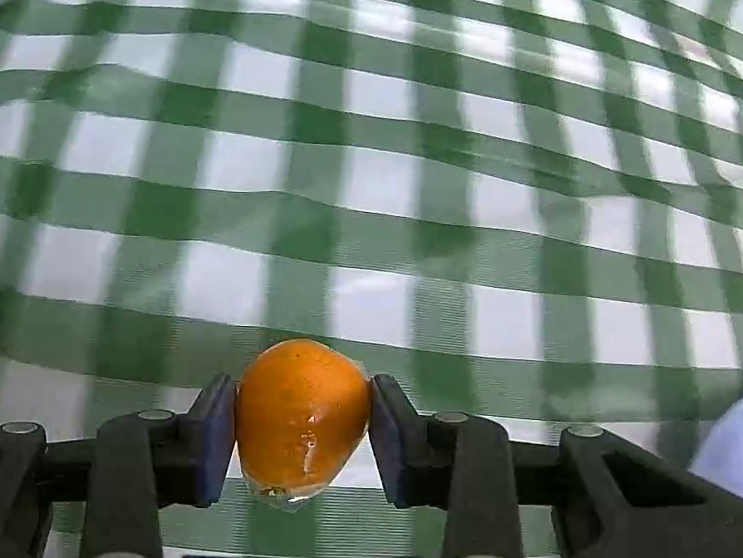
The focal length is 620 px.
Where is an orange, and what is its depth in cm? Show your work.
Position in the image: (302, 406)
Opposite edges: (280, 492), (318, 342)
Apparent size = sqrt((318 - 280)**2 + (492 - 342)**2) = 155 px
Actual size ~ 3.6 cm
Depth = focal length * actual size / apparent size = 620 * 3.6 / 155 = 14.4 cm
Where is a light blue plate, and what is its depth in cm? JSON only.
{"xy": [730, 459], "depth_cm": 23.0}
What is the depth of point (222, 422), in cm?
11.6
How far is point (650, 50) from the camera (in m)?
0.360
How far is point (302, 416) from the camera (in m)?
0.132
